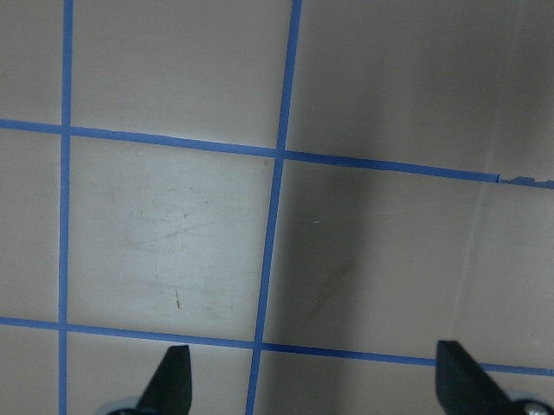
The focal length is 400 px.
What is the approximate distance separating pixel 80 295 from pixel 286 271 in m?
0.249

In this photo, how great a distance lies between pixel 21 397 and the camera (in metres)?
0.510

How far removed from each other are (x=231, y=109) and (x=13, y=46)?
24.0 centimetres

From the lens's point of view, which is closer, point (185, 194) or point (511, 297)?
point (185, 194)

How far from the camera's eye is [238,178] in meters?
0.458

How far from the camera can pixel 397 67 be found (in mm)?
436

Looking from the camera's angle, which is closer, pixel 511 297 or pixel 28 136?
pixel 28 136

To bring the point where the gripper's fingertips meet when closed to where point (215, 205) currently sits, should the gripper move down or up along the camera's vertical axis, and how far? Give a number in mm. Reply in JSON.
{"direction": "up", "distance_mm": 62}

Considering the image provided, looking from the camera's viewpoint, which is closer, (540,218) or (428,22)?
(428,22)

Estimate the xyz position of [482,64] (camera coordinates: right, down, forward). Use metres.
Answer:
(0.221, -0.158, 0.436)

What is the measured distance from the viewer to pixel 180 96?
43.9 cm

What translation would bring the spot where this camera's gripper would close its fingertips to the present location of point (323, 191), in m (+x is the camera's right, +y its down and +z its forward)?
(0.038, -0.078, 0.302)

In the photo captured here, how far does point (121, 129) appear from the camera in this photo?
445 millimetres

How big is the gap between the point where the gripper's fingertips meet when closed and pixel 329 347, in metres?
0.364

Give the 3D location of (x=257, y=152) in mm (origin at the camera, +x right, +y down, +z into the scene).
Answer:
(-25, -64, 451)

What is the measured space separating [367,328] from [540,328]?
21.8cm

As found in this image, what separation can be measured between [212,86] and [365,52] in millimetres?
169

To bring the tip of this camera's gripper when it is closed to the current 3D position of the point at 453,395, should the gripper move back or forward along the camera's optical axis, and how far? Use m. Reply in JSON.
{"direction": "back", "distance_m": 0.030}

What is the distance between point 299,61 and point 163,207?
0.223 metres

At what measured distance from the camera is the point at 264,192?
46.1 centimetres

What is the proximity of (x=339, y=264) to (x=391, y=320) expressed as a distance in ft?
0.325

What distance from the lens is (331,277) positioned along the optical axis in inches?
19.03

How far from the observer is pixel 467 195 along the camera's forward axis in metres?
0.466

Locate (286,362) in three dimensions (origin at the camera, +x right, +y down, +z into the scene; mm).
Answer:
(9, 194, 505)

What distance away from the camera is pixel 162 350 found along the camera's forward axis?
1.640 ft
